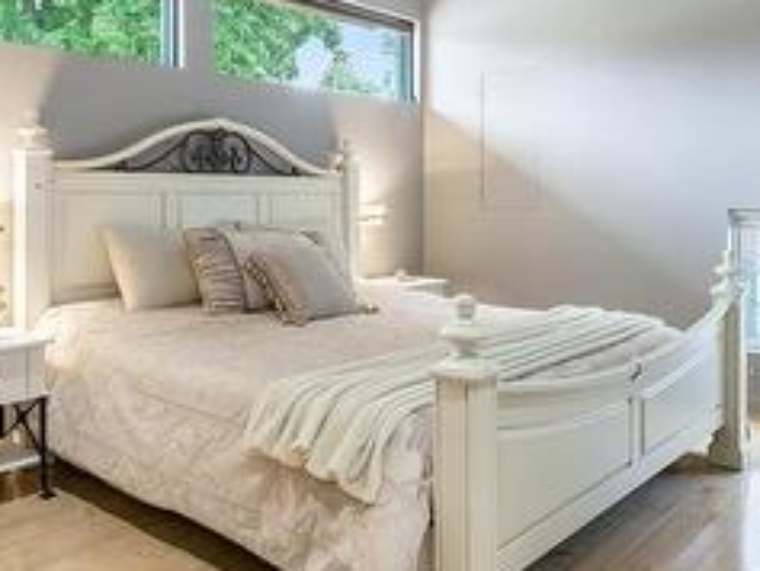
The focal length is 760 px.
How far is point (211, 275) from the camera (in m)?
3.31
